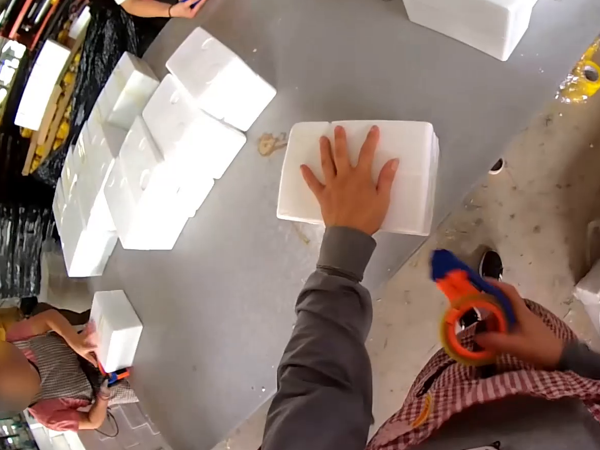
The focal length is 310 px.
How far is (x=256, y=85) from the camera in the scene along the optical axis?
1.949 ft

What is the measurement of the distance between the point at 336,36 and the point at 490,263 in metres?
1.005

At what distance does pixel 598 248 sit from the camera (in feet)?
2.542

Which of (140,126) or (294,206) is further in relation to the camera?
(140,126)

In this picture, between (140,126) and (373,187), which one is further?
(140,126)

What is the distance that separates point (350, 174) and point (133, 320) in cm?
81.0

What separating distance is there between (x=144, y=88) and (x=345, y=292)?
846 mm

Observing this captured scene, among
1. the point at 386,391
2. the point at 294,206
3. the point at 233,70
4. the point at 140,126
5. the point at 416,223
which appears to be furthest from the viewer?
the point at 386,391

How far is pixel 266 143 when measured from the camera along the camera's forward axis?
2.128 ft

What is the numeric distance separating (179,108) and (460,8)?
0.548 meters

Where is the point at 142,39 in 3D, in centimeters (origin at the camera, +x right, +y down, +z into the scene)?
(-103.7, -105.5, 147.4)

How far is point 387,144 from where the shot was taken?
1.293 ft

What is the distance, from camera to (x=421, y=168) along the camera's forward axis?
0.370 meters

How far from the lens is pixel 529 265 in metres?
0.976

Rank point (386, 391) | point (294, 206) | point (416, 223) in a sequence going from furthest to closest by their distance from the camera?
point (386, 391)
point (294, 206)
point (416, 223)

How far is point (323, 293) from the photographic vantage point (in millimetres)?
345

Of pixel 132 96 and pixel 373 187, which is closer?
pixel 373 187

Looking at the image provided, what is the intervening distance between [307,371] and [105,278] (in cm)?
99.3

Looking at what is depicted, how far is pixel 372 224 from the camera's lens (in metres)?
0.379

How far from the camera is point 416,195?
0.371m

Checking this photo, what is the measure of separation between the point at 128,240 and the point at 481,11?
32.09 inches

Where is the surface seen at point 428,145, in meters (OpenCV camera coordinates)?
(0.164, -0.104, 0.373)

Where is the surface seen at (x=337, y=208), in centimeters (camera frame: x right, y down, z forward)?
(4.8, -2.1, 39.6)
